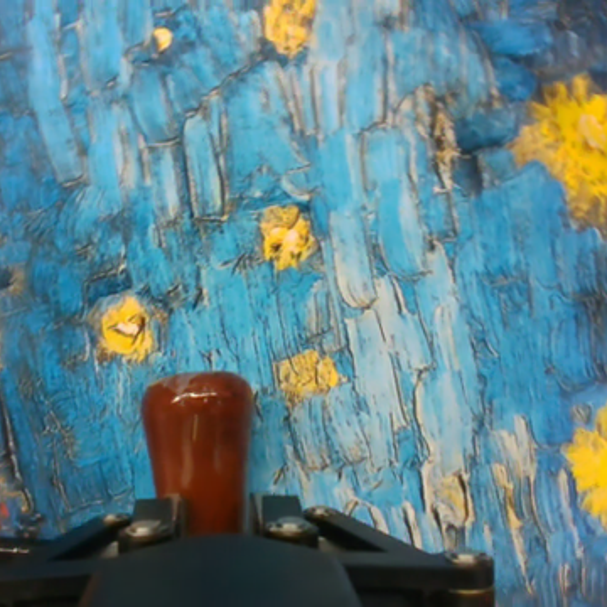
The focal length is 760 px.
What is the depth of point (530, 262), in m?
0.29
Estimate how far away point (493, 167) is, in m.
0.28
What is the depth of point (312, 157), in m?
0.29
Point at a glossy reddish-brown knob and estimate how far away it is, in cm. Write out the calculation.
Pixel: (194, 442)
Edge pixels: (150, 457), (249, 450)
Size in the image = √((249 - 150)² + (457 - 450)²) = 99 px
True size ≈ 3.2 cm
Distance from the camera = focal length × true size / size in the image = 760 × 3.2 / 99 = 24.6 cm
